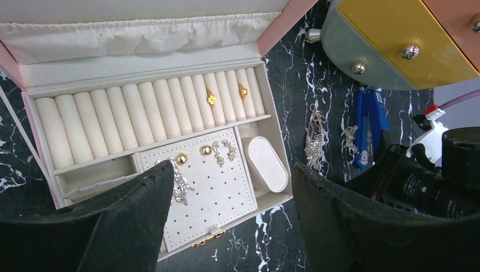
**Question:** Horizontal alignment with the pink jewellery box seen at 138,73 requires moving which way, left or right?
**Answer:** left

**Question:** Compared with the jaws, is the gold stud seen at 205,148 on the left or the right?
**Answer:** left

